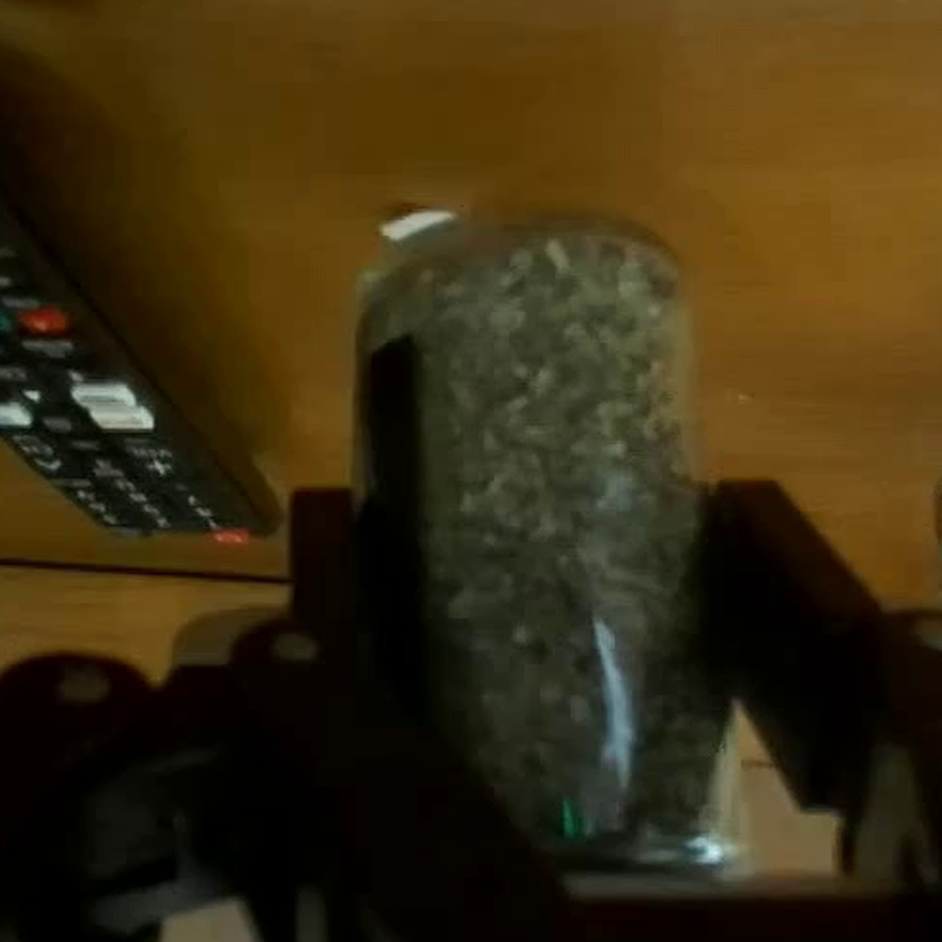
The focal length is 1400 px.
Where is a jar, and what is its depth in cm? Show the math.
Location: (521, 332)
Opposite edges: (505, 227), (569, 865)
Apparent size = √((569 - 505)² + (865 - 227)²) = 641 px
Actual size ≈ 6.9 cm
Depth = focal length × actual size / apparent size = 1400 × 6.9 / 641 = 15.1 cm
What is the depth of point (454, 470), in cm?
14.7
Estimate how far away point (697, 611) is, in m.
0.147
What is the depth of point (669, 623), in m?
0.144
